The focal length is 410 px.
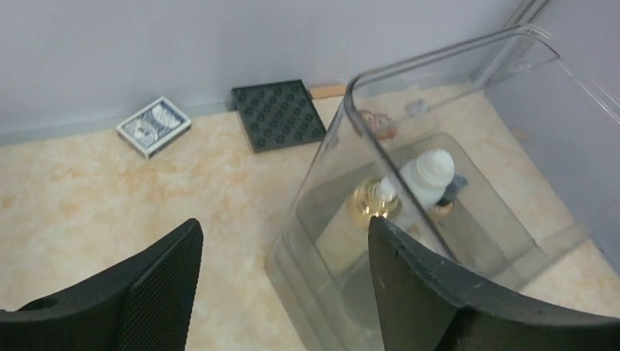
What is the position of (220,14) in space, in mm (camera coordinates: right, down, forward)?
(-122, -216, 541)

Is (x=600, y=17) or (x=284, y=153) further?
(x=600, y=17)

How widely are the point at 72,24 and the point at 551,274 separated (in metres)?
0.766

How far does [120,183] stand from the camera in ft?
1.799

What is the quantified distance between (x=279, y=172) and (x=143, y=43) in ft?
0.864

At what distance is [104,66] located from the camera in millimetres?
535

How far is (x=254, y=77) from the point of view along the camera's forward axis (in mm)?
672

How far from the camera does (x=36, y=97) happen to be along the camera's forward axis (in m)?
0.530

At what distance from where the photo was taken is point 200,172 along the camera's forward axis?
23.22 inches

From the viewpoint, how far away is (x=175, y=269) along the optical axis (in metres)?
0.109

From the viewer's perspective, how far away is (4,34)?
0.442 meters

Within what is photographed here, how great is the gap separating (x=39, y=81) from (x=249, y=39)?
290 millimetres

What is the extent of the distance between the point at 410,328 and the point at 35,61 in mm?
560

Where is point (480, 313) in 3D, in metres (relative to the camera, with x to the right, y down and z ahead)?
(0.027, 0.022, 0.066)

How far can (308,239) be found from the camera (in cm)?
40.9

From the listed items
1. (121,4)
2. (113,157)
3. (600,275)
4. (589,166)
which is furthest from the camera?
(600,275)

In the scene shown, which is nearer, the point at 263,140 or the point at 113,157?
the point at 113,157

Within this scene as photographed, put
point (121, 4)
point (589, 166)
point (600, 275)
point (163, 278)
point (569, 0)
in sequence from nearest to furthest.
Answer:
point (163, 278), point (589, 166), point (121, 4), point (600, 275), point (569, 0)

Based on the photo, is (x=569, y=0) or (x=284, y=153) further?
(x=569, y=0)

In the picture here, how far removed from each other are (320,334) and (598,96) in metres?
0.359

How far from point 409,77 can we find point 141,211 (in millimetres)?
392

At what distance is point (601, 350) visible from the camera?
0.046 m

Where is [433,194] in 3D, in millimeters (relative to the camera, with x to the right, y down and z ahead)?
(108, 17, 368)
